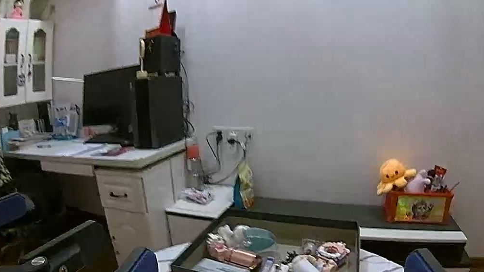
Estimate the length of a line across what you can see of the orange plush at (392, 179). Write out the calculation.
Actual size ≈ 16.0 cm
Endpoints: (385, 193), (402, 163)
Size in the image = sqrt((402 - 385)^2 + (193 - 163)^2) = 34 px
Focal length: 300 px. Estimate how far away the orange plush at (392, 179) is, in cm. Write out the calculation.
Depth = focal length * actual size / size in the image = 300 * 16.0 / 34 = 141.2 cm
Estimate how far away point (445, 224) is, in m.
1.270
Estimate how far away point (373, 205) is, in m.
1.540
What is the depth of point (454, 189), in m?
1.421
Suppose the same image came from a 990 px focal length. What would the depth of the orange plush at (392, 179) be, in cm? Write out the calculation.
Depth = focal length * actual size / size in the image = 990 * 16.0 / 34 = 465.9 cm
